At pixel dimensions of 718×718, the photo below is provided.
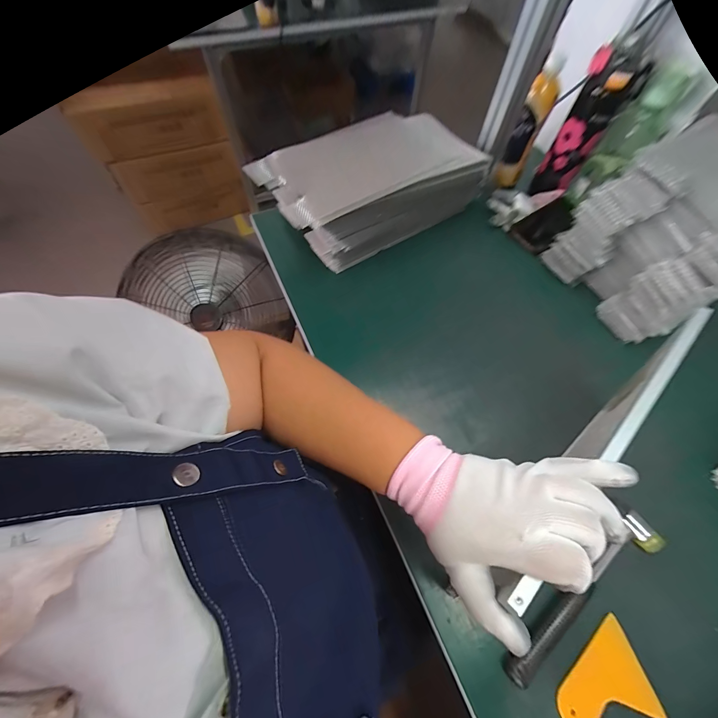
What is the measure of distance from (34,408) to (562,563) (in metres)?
0.289

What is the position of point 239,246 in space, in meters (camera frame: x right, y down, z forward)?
(-0.318, -0.300, 0.845)

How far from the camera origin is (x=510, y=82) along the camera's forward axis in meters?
0.538

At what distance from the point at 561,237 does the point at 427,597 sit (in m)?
0.584

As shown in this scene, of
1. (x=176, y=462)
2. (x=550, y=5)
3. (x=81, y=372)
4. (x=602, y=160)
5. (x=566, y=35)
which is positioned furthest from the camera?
(x=602, y=160)

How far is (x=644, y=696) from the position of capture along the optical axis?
316mm

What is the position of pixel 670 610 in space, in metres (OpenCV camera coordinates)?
(0.362, 0.292, 0.367)

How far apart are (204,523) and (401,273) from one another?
1.704ft

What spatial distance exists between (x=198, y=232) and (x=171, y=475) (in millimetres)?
806

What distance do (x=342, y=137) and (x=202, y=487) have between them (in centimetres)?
69.2

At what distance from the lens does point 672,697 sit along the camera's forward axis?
0.330 meters

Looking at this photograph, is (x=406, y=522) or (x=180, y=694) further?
(x=406, y=522)

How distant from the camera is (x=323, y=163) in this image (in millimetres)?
662

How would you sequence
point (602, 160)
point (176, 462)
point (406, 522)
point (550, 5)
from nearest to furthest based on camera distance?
point (176, 462)
point (406, 522)
point (550, 5)
point (602, 160)

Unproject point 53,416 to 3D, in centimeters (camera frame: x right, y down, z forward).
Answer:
(-14.3, 2.7, 14.8)

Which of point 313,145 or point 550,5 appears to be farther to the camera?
point 313,145

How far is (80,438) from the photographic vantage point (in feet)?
0.508

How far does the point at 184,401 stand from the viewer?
0.669 feet

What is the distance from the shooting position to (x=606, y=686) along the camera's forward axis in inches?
12.55

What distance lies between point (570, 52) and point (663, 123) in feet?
0.698

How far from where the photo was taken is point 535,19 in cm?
46.7

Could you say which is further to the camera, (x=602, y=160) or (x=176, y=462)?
(x=602, y=160)

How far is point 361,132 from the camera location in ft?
2.233
